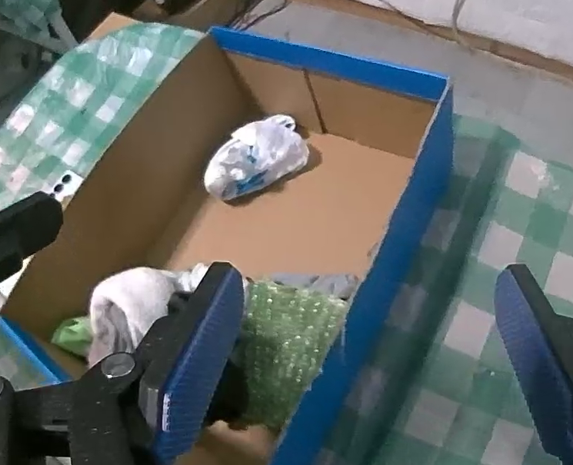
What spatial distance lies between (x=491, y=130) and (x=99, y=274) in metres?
0.36

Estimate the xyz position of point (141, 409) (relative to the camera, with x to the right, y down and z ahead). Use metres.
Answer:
(-0.027, 0.032, 0.079)

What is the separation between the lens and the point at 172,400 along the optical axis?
0.263ft

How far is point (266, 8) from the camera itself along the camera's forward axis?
3.630 ft

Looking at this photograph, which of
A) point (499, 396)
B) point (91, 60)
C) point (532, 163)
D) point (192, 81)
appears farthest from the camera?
point (91, 60)

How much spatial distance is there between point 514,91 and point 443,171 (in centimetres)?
62.4

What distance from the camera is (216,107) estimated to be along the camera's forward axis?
17.15 inches

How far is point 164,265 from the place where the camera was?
0.42 metres

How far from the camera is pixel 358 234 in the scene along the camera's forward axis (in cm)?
38.5

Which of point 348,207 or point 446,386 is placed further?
point 348,207

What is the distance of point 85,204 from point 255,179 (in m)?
0.15

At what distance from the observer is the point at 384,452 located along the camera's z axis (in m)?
0.30

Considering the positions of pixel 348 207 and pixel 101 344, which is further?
pixel 348 207

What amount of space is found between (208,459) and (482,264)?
24.9cm

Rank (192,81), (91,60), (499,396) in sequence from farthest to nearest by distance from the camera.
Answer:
1. (91,60)
2. (192,81)
3. (499,396)

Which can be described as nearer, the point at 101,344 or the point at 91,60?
the point at 101,344

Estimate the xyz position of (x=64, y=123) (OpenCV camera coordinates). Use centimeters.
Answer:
(-29.0, -12.6, 55.1)

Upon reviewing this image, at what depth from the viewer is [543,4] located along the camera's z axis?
707 mm

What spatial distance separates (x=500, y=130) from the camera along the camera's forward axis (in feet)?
1.24

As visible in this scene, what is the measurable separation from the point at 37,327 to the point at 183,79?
0.791 ft

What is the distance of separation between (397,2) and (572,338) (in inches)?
39.95

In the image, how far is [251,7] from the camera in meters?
1.12

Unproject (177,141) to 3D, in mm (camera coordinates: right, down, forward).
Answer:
(-99, -78, 411)
